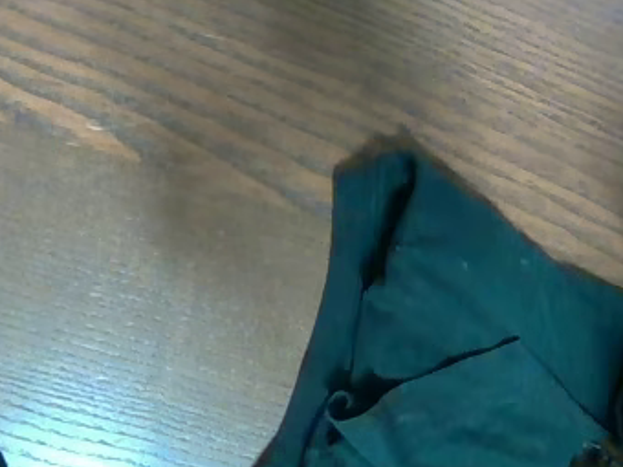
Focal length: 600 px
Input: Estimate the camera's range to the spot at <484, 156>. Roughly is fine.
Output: Approximately 12 inches
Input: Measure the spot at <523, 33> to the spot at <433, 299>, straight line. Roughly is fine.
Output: Approximately 6 inches
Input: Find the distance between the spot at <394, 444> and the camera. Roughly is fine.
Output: Approximately 11 inches
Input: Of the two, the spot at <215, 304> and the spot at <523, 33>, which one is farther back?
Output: The spot at <523, 33>
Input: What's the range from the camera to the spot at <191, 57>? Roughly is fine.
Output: Approximately 11 inches
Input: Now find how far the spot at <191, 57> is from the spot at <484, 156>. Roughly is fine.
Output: Approximately 6 inches
